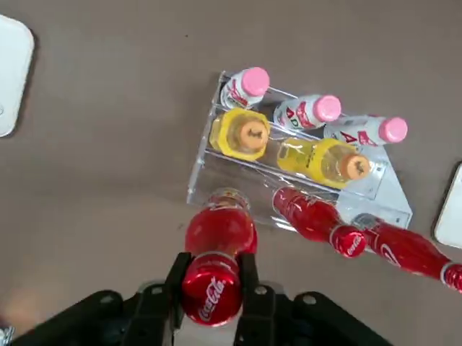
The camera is sixty centimetres above the table.
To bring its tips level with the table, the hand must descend forty-five centimetres.
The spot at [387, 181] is eleven centimetres above the table.
